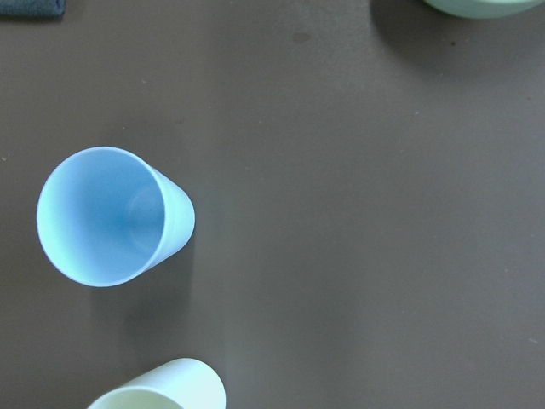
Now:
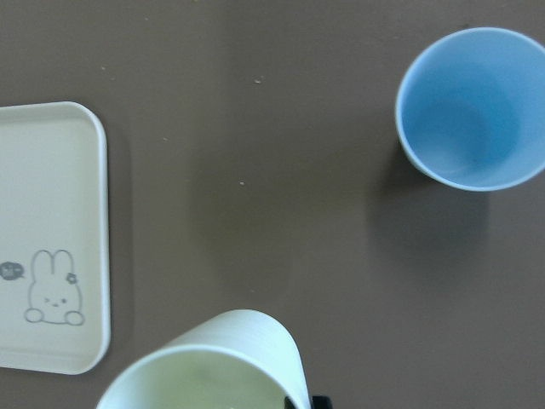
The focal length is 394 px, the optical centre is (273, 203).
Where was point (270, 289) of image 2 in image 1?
[3, 356]
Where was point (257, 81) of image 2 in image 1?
[2, 158]
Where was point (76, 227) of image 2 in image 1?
out of view
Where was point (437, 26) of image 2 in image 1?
[155, 120]
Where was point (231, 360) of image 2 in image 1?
out of view
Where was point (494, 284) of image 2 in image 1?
[192, 352]
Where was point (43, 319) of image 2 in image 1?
out of view
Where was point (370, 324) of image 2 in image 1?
[89, 390]
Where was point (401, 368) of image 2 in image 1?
out of view
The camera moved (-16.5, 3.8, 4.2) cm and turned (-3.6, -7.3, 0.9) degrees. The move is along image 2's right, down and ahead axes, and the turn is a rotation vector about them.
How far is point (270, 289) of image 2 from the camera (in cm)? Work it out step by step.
Same point in image 1: (3, 356)
Lens distortion: small
Corrected for the turn = (3, 356) rotated by (3.6, 7.3, -0.9) degrees = (78, 322)
Parallax in x = 78 - 270 = -192 px
Pixels from centre = 78 - 273 = -195 px
Depth = (focal length * move right - pixels from centre * move ahead) / parallax = (394 * (-16.5) - (-195) * 4.2) / (-192) = (-6501 - (-819)) / (-192) = -5682 / (-192) = 29.6 cm
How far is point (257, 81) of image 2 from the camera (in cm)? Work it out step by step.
Same point in image 1: (2, 158)
Lens distortion: small
Corrected for the turn = (2, 158) rotated by (3.6, 7.3, -0.9) degrees = (68, 141)
Parallax in x = 68 - 257 = -189 px
Pixels from centre = 68 - 273 = -205 px
Depth = (focal length * move right - pixels from centre * move ahead) / parallax = (394 * (-16.5) - (-205) * 4.2) / (-189) = (-6501 - (-861)) / (-189) = -5640 / (-189) = 29.8 cm
